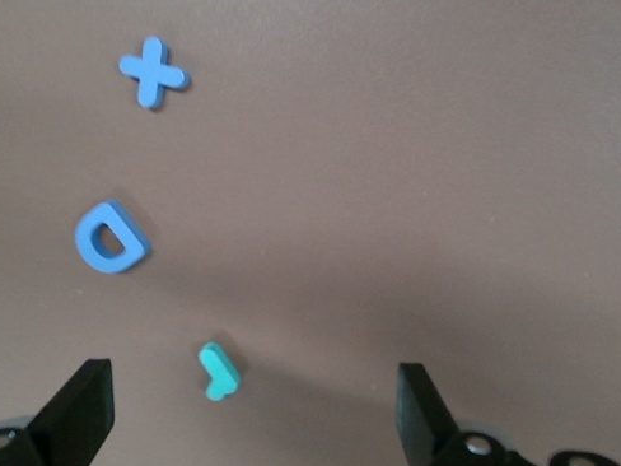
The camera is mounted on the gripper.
Question: sideways + vertical offset from gripper axis to the blue plus at pixel (152, 73)
(Unit: inches)
Answer: 2.0 inches to the left / 4.2 inches up

Question: If we only count the gripper's forward direction, how far is the blue plus at pixel (152, 73) from the fingertips (inches)?
Answer: 2.7 inches

